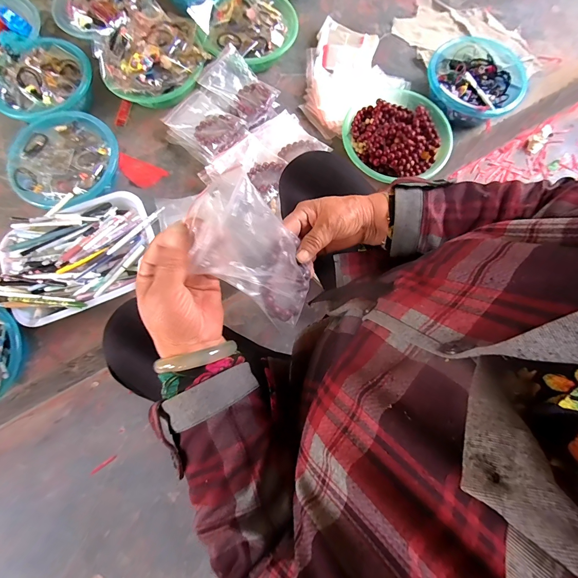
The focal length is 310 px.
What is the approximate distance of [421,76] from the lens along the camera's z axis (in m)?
0.801

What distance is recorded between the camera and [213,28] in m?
0.761

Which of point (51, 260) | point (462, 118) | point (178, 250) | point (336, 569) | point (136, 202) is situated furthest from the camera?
point (462, 118)

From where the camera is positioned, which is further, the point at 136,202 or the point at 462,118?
the point at 462,118

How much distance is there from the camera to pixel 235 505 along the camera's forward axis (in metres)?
0.252

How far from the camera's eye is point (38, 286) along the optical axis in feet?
1.917

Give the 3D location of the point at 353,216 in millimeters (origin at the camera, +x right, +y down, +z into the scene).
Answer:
(72, -80, 344)

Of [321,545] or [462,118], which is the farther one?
[462,118]

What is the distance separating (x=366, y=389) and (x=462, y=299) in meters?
0.089

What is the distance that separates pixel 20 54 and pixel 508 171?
4.379 feet

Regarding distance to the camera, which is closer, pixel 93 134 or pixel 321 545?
pixel 321 545

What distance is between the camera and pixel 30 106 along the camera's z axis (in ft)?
2.251

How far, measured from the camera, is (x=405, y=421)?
17.7 cm

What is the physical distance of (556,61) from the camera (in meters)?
0.830

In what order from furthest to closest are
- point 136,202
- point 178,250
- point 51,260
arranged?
point 136,202 → point 51,260 → point 178,250

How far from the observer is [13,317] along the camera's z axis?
1.893 ft

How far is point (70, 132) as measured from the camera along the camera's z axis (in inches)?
26.16

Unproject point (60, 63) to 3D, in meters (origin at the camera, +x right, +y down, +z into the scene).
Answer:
(-0.519, -0.512, 0.702)

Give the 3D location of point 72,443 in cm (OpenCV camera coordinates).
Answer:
(-52.1, 37.3, 74.6)

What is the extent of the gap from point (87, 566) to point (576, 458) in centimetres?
96.2

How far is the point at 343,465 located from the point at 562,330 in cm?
13.8

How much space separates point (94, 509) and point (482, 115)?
1272 millimetres

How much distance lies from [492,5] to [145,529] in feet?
5.445
